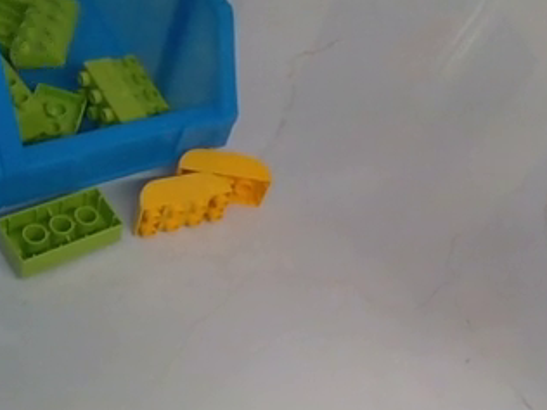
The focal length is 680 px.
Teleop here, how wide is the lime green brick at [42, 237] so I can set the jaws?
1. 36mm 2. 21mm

1

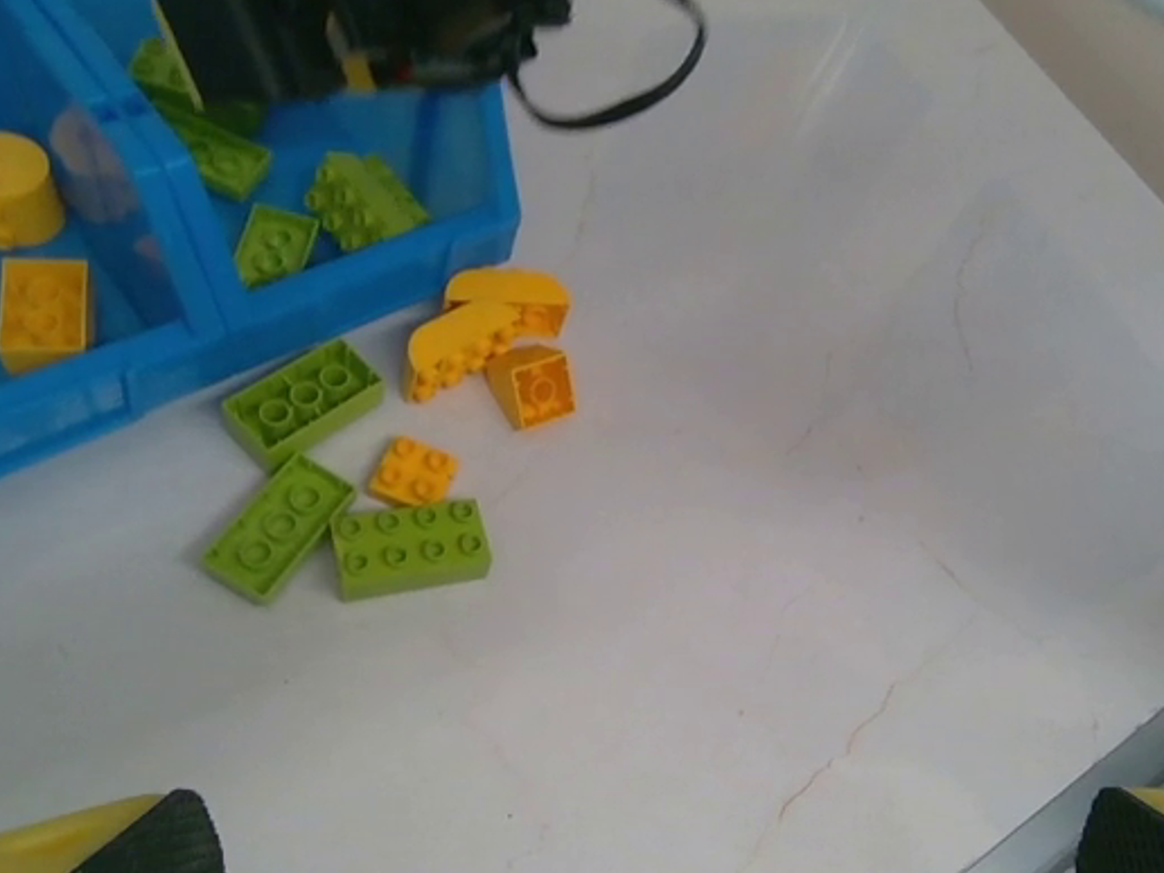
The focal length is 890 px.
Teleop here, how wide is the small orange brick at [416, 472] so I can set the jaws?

32mm

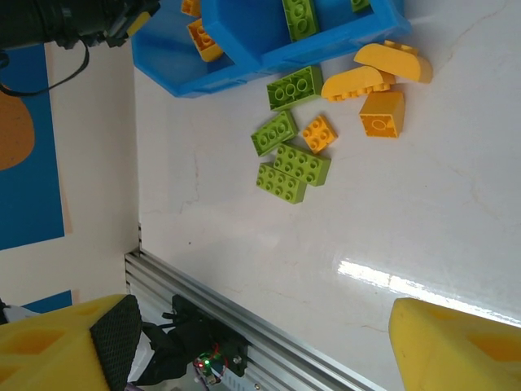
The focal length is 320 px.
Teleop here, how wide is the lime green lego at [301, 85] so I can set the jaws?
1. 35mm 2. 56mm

1

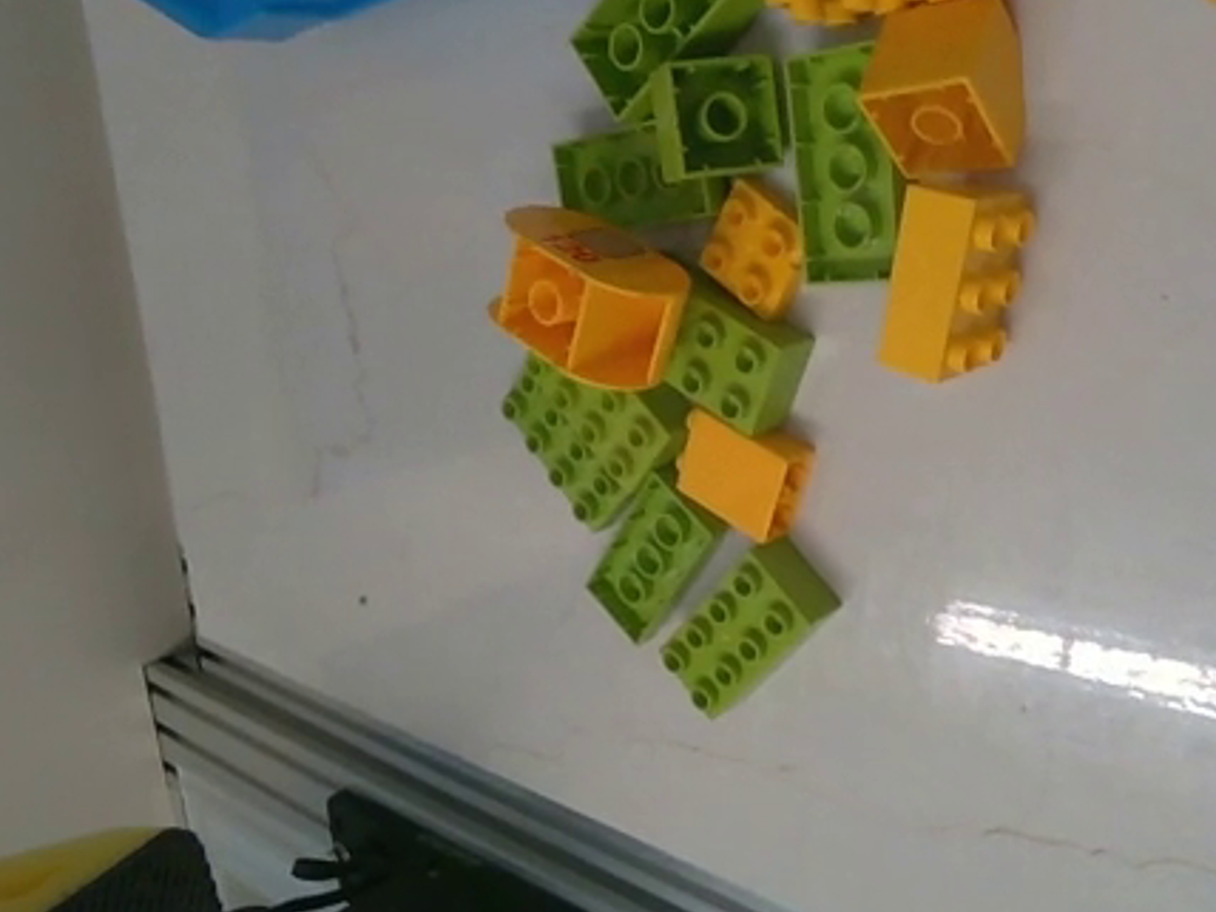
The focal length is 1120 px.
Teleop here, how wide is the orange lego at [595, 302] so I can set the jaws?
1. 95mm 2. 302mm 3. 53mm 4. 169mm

3

